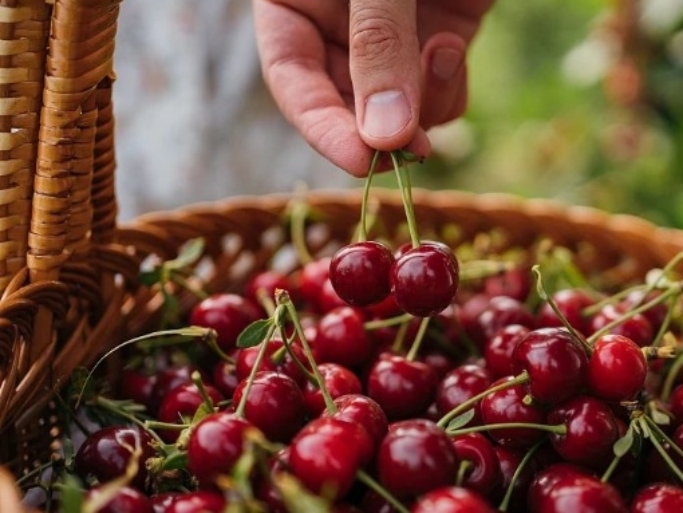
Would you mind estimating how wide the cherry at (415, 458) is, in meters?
0.021 m, roughly.

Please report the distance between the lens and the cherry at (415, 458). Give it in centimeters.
The cherry at (415, 458) sits about 39.4 cm away.

